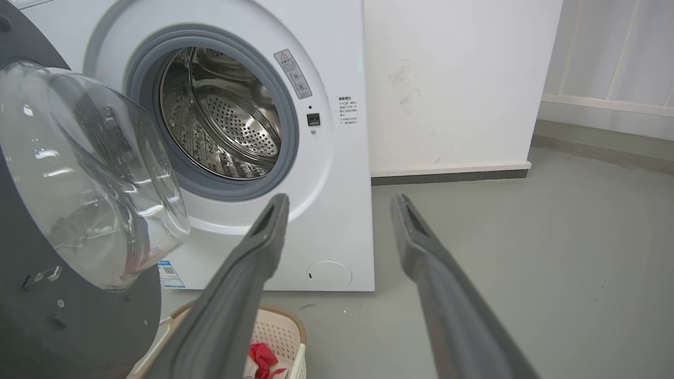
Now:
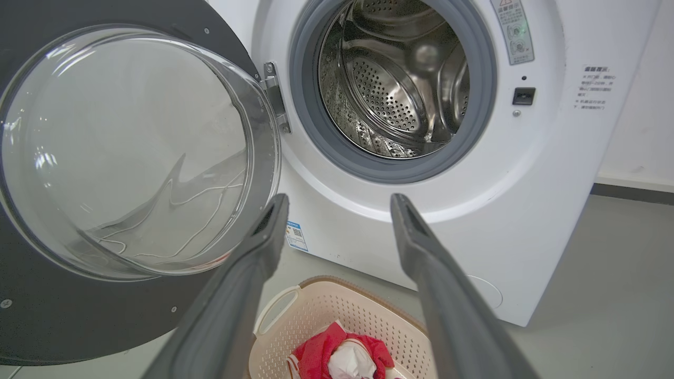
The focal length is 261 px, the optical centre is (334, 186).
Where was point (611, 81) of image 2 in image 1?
[355, 105]
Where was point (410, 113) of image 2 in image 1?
[268, 140]
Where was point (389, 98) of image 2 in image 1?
[247, 128]
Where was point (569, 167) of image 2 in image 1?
[353, 163]
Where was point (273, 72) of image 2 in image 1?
[110, 114]
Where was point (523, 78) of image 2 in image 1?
[309, 107]
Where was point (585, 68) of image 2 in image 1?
[339, 98]
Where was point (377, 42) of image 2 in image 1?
[224, 81]
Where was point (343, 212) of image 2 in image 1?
[209, 235]
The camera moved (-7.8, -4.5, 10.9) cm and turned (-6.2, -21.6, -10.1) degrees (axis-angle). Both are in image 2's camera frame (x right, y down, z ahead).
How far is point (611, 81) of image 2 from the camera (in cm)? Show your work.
In image 1: (355, 105)
Lens distortion: too large to triangulate
Estimated depth ≈ 25.9 cm
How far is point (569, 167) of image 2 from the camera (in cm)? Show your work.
In image 1: (353, 163)
Lens distortion: too large to triangulate
Estimated depth ≈ 32.1 cm
